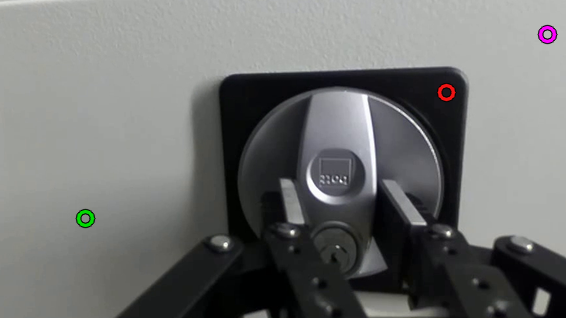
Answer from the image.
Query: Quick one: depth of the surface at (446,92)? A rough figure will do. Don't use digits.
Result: Eighteen centimetres
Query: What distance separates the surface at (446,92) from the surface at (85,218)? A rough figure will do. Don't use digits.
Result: Seventeen centimetres
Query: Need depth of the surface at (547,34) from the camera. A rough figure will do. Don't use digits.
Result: Nineteen centimetres
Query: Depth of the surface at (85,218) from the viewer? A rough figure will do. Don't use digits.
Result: Twenty-one centimetres
